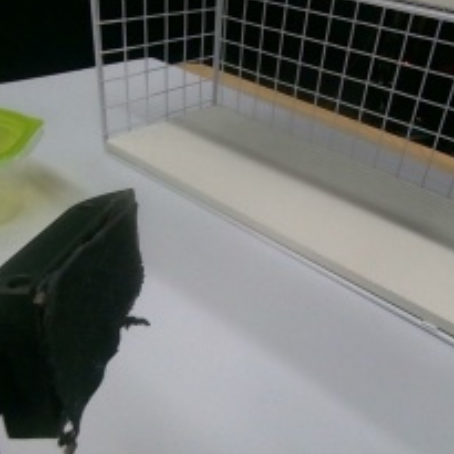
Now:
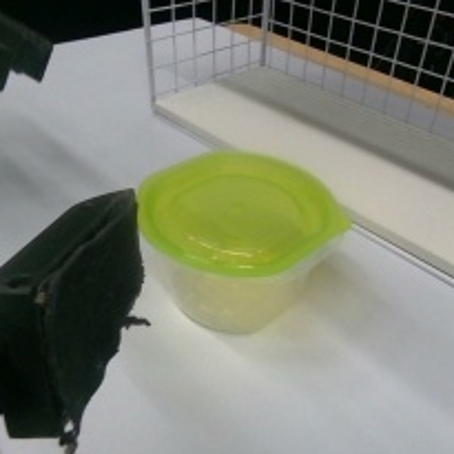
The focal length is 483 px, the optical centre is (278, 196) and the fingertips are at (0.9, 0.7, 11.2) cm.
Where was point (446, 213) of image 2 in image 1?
[388, 244]
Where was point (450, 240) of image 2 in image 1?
[392, 269]
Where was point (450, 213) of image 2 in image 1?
[392, 244]
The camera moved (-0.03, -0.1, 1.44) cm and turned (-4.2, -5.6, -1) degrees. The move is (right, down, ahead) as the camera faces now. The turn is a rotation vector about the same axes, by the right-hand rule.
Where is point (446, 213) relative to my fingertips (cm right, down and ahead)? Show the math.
In image 1: (388, 244)
Lens distortion: small
With the camera's turn undone = (388, 244) rotated by (4.2, 5.6, 1) degrees = (438, 212)
Shift in x = 438 - 446 = -8 px, too small to triangulate
Depth ≈ 34.6 cm
Right of the camera = (x - centre x) * depth / focal length = (446 - 278) * 34.6 / 483 = 12.0 cm
Down from the camera = (y - centre y) * depth / focal length = (213 - 196) * 34.6 / 483 = 1.2 cm
Offset = (right, down, depth) - fingertips = (12.0, 1.2, 34.6) - (0.9, 0.7, 11.2) = (11.1, 0.5, 23.4) cm
Would the fingertips close on that exact spot? no
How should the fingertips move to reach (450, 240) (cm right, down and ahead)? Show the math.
In image 1: (392, 269)
Lens distortion: small
With the camera's turn undone = (392, 269) rotated by (4.2, 5.6, 1) degrees = (441, 237)
Shift in x = 441 - 450 = -9 px, too small to triangulate
Depth ≈ 32.2 cm
Right of the camera = (x - centre x) * depth / focal length = (450 - 278) * 32.2 / 483 = 11.5 cm
Down from the camera = (y - centre y) * depth / focal length = (240 - 196) * 32.2 / 483 = 2.9 cm
Offset = (right, down, depth) - fingertips = (11.5, 2.9, 32.2) - (0.9, 0.7, 11.2) = (10.6, 2.2, 21.0) cm
Would the fingertips close on that exact spot? no
